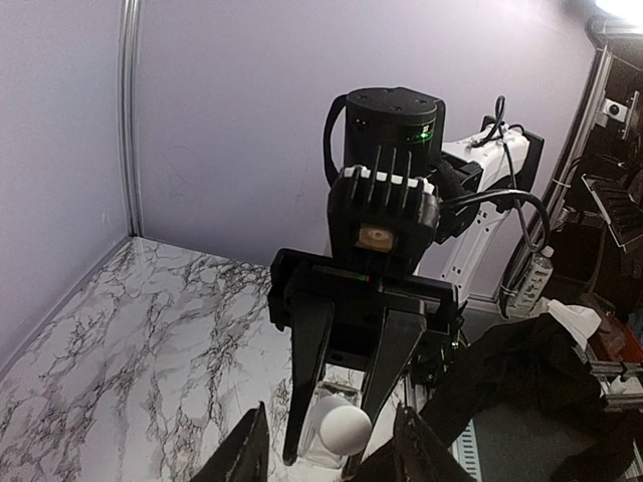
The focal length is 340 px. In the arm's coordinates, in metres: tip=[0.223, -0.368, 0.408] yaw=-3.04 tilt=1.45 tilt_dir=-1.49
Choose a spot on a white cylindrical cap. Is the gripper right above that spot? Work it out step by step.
White cylindrical cap: pixel (343, 426)
Where the gripper would land: (331, 424)
Gap right in the image ≈ 0.003 m
Gap up in the image ≈ -0.001 m
Image right, in the arm's axes = (cos(yaw), sin(yaw)) = (cos(-3.04), sin(-3.04)) = (-0.995, -0.101)
Image up, in the arm's axes = (-sin(yaw), cos(yaw)) = (0.101, -0.995)
Move = gap right × image right + gap up × image up = 0.003 × (-0.995, -0.101) + (-0.001) × (0.101, -0.995) = (-0.003, 0.001) m
Target = tip + move = (0.223, -0.368) + (-0.003, 0.001) = (0.220, -0.367) m
Distance to move = √((-0.003)² + 0.001²) = 0.003 m
Lined up (within 0.02 m)? 0.003 < 0.02, so yes
